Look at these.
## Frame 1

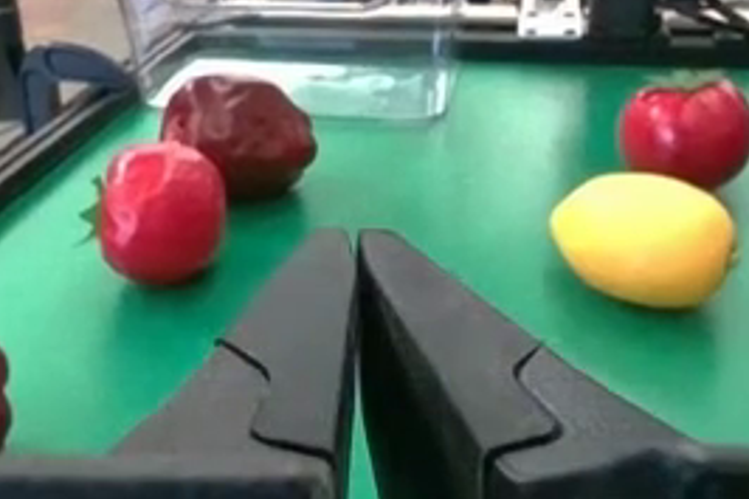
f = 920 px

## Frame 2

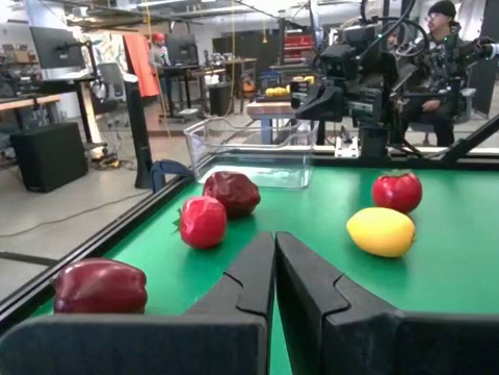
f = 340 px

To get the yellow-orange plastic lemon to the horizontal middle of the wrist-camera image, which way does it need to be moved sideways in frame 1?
Left.
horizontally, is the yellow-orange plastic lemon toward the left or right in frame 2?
Right.
